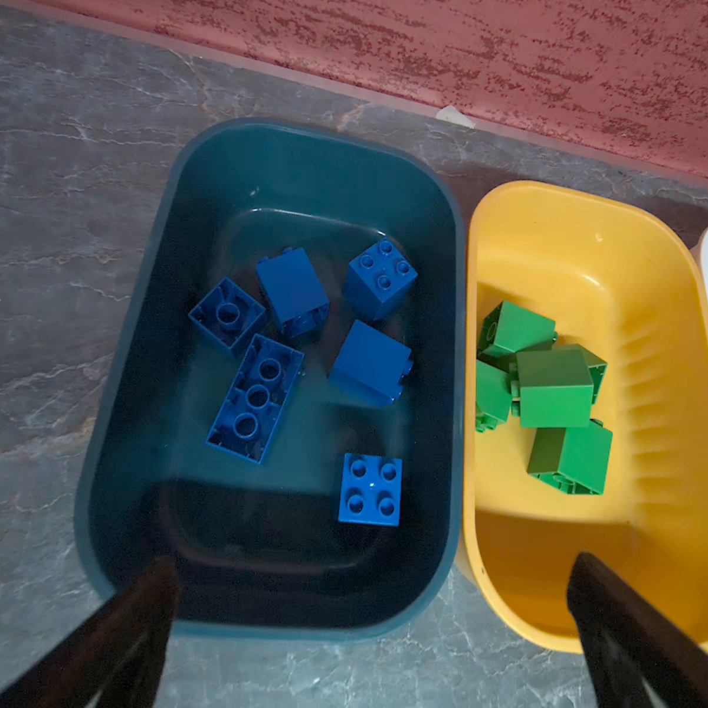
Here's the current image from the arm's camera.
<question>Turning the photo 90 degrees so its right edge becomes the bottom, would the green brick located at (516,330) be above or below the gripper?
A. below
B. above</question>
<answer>A</answer>
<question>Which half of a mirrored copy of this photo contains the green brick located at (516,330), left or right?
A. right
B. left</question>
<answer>B</answer>
